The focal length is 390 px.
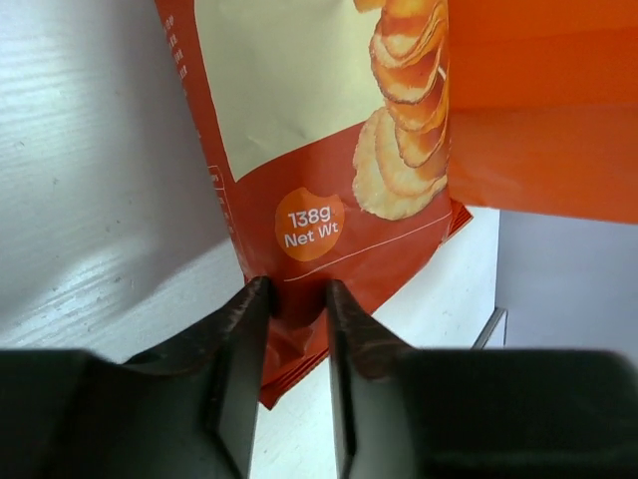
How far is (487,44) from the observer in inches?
9.03

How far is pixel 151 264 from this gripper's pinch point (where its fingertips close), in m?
0.078

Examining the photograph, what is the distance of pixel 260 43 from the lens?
0.117 metres

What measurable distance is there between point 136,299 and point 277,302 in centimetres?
7.9

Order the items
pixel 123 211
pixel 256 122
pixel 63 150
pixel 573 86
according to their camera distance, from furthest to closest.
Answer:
pixel 573 86, pixel 123 211, pixel 63 150, pixel 256 122

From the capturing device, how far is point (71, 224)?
0.154 meters

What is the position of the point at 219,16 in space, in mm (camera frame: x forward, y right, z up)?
(115, -27, 67)

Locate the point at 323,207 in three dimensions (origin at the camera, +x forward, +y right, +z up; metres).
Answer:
(0.135, 0.004, 0.012)

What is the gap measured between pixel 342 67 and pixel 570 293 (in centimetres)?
75.1

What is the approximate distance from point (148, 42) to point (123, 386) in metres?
0.166

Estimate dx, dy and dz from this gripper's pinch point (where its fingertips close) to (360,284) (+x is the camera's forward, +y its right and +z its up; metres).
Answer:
(0.003, 0.024, 0.001)

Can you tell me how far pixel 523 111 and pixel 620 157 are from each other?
72mm

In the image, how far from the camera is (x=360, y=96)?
0.426 feet

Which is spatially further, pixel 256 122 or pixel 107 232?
pixel 107 232

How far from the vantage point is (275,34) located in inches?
4.55

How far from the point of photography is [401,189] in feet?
0.495

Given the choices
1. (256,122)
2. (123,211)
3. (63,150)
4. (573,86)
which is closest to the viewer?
(256,122)

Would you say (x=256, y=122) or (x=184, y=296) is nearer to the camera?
(x=256, y=122)

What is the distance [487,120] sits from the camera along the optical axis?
0.745 ft

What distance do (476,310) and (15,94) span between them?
2.129ft

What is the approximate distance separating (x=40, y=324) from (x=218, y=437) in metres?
0.121

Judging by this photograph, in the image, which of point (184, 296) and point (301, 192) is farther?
point (184, 296)

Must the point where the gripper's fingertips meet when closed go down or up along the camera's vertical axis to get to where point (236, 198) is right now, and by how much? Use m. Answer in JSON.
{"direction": "up", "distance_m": 0.032}

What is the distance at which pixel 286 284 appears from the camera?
140mm

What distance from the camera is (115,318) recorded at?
0.174 metres

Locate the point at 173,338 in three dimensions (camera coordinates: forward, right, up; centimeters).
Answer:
(8.8, -3.1, -2.2)

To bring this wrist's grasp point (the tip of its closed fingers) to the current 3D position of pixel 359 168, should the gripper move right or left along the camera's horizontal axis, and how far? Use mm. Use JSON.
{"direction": "right", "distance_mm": 22}
